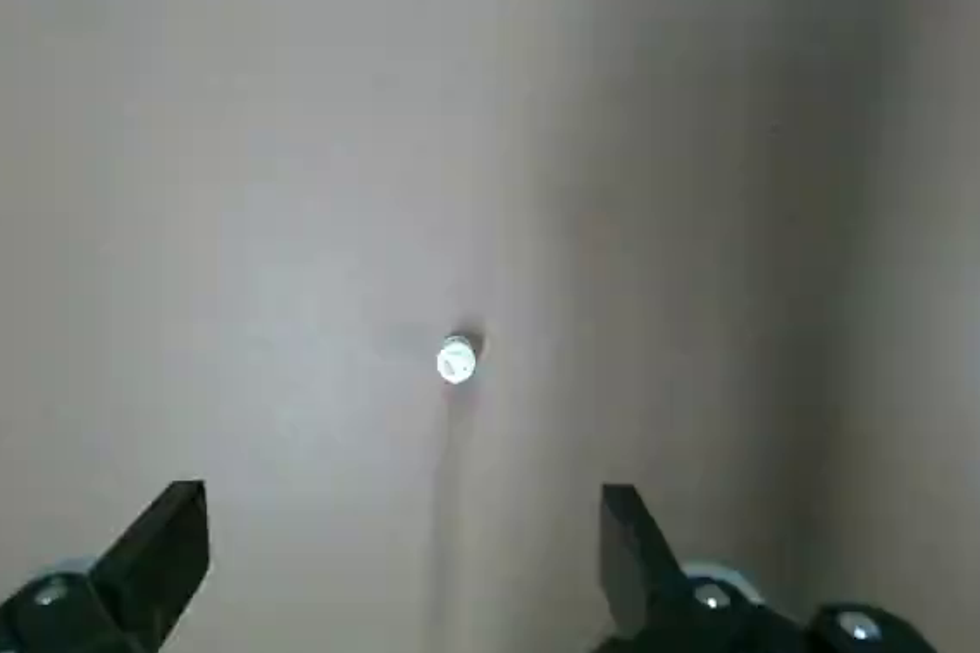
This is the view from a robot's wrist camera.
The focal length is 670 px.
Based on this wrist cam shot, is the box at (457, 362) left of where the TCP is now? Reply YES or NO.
NO

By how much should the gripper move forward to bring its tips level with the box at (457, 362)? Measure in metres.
0.417 m

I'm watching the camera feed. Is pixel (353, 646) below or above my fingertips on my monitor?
below

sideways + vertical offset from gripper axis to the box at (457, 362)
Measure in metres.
right 0.013 m, down 0.077 m

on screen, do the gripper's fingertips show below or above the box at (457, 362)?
below

